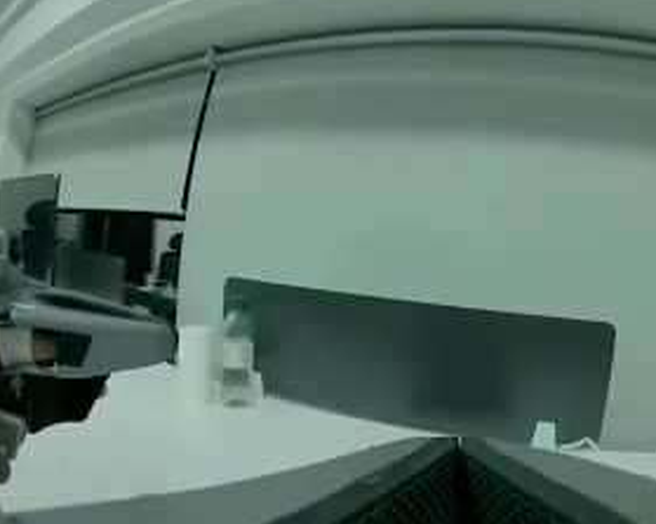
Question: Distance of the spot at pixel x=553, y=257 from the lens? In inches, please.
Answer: Depth: 28.8 in.

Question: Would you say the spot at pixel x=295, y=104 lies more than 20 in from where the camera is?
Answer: yes

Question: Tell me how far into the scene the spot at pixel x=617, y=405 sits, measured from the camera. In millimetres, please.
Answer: Its depth is about 633 mm.

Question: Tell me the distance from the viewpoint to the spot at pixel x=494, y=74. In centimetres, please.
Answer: Close to 82.7 cm.

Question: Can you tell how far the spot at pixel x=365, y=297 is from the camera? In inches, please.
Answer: Somewhere near 26.8 in.

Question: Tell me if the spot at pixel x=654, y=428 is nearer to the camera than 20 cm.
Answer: no

